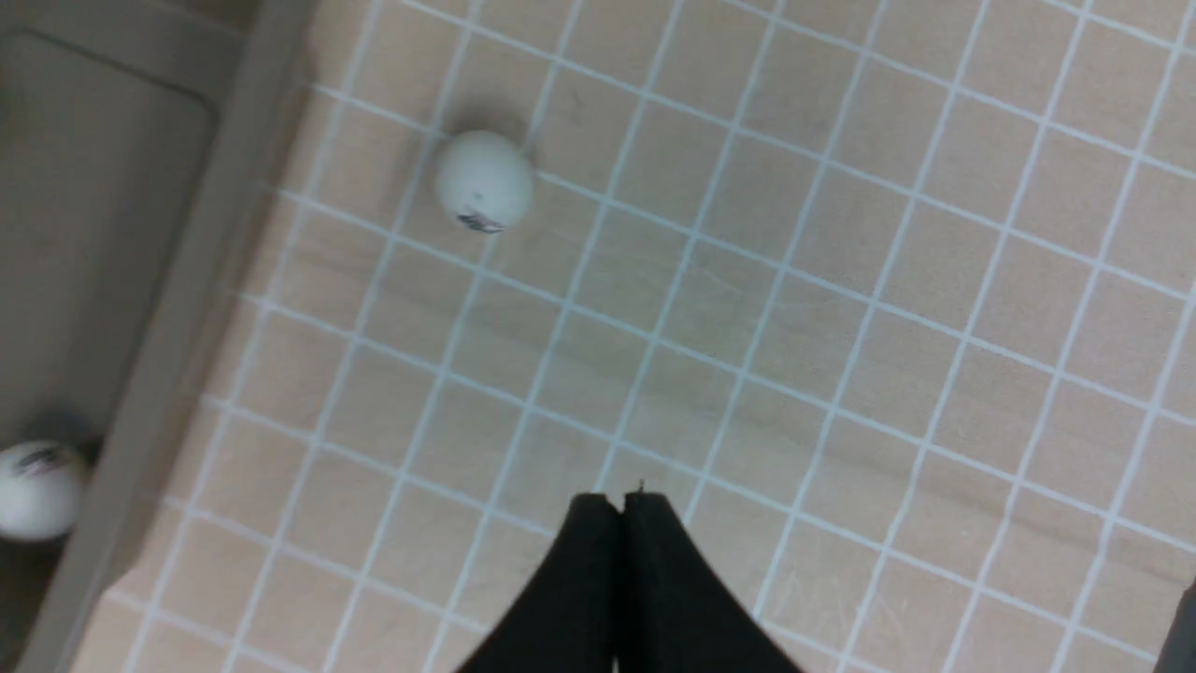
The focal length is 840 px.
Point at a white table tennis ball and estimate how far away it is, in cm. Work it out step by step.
Position in the image: (483, 174)
Edge pixels: (477, 230), (494, 132)
Span in pixels = √((494 − 477)² + (230 − 132)²) = 99 px
Actual span ≈ 3.8 cm
Depth = focal length × actual span ÷ span in pixels = 840 × 3.8 ÷ 99 = 32.2 cm
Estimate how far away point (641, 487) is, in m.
0.352
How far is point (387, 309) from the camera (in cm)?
35.7
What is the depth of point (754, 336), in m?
0.354
